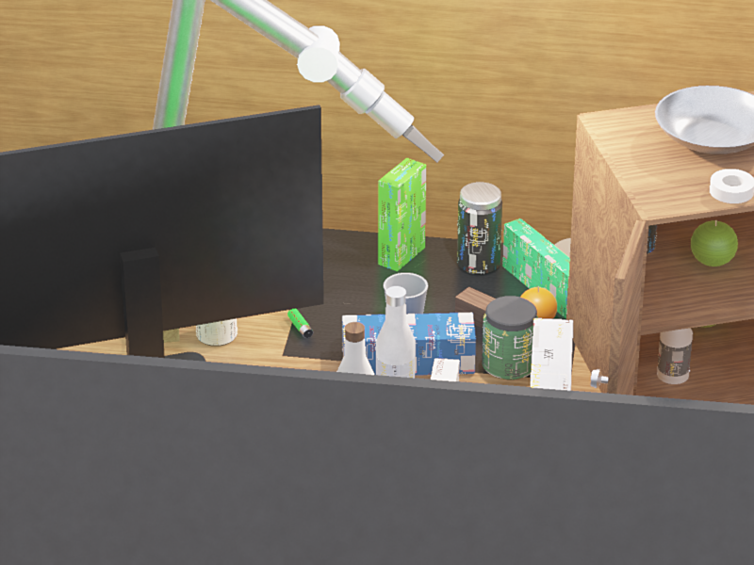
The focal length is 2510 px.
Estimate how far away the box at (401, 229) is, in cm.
436.8
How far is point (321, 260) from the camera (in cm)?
391.1
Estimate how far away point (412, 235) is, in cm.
425.5
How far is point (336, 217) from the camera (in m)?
4.617
